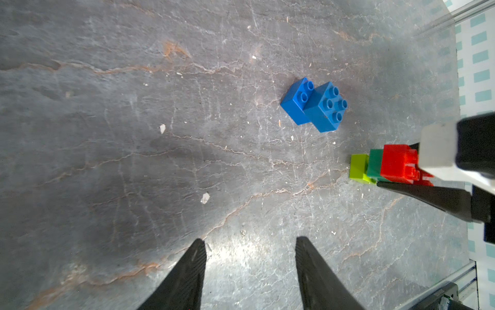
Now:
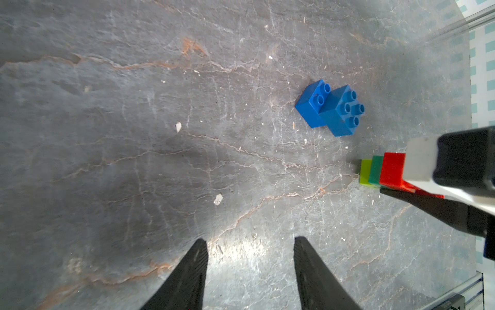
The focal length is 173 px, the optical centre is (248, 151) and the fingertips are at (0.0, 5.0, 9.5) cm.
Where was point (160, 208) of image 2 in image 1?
[146, 208]
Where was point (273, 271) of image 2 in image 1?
[263, 267]
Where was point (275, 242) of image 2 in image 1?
[264, 238]
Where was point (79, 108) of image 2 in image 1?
[61, 114]
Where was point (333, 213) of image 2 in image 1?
[322, 208]
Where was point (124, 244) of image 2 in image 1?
[110, 245]
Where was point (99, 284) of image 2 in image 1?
[86, 285]
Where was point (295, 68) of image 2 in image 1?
[279, 67]
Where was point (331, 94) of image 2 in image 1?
[315, 91]
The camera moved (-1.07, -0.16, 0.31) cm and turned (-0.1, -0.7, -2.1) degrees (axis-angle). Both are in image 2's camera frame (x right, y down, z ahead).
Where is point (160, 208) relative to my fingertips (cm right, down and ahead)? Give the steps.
Same point in image 1: (146, 208)
Lens distortion: small
Without the rotation = (146, 208) rotated by (0.1, 0.7, 2.1) degrees = (147, 204)
Shift in x = 147 - 160 = -13 px
Pixels from centre = 147 - 248 = -101 px
Depth = (focal length * move right - pixels from centre * move ahead) / shift = (173 * (-1.07) - (-101) * 0.31) / (-13) = (-185.11 - (-31.31)) / (-13) = -153.8 / (-13) = 11.8 cm
Right of the camera ~ -6.0 cm
Down from the camera ~ 3.6 cm
From the fingertips = (right, down, depth) - fingertips = (-6.0, 3.6, 11.8) - (0.0, 5.0, 9.5) = (-6.0, -1.4, 2.3) cm
Would the fingertips close on that exact spot? no
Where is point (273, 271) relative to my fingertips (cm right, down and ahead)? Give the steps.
Same point in image 1: (263, 267)
Lens distortion: small
Without the rotation = (263, 267) rotated by (0.1, 0.7, 2.1) degrees = (261, 267)
Shift in x = 261 - 273 = -12 px
Pixels from centre = 261 - 248 = 13 px
Depth = (focal length * move right - pixels from centre * move ahead) / shift = (173 * (-1.07) - 13 * 0.31) / (-12) = (-185.11 - 4.03) / (-12) = -189.14 / (-12) = 15.8 cm
Right of the camera ~ 2.3 cm
Down from the camera ~ 10.3 cm
From the fingertips = (right, down, depth) - fingertips = (2.3, 10.3, 15.8) - (0.0, 5.0, 9.5) = (2.3, 5.3, 6.3) cm
Would the fingertips close on that exact spot? no
